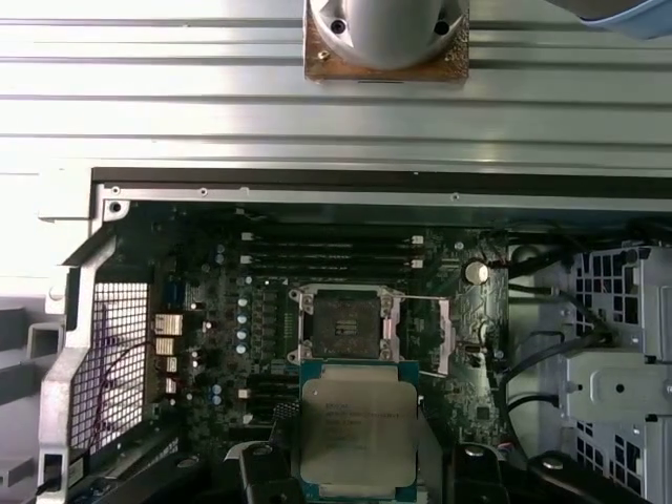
depth of the cpu at [357, 426] ... 6 inches
Euclidean distance the cpu at [357, 426] to the socket at [347, 324] ... 8 inches
Euclidean pixel [532, 370]–pixel [51, 144] ... 20 inches
